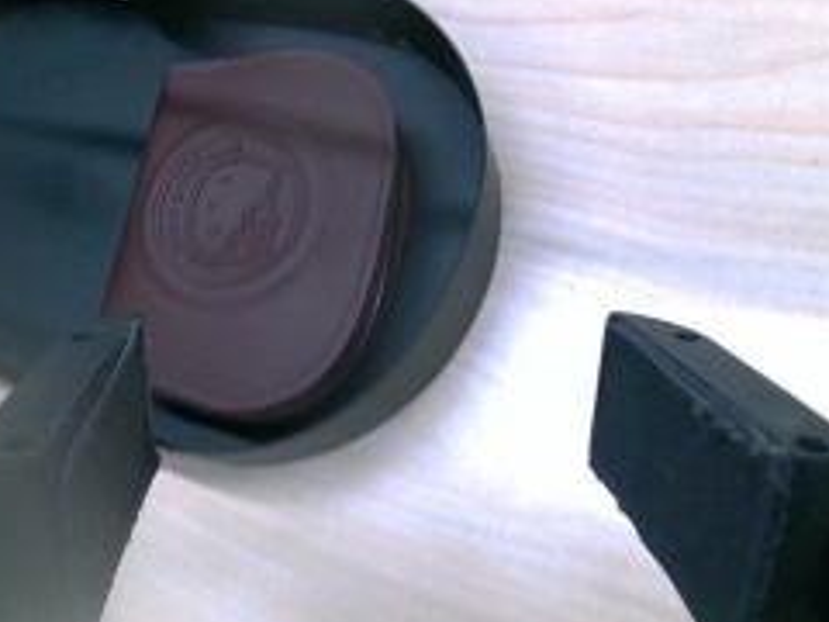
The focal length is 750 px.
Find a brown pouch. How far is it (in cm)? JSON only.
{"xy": [260, 233], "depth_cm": 21.1}
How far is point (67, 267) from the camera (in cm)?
27.2
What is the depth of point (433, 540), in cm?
19.7
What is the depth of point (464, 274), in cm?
19.3
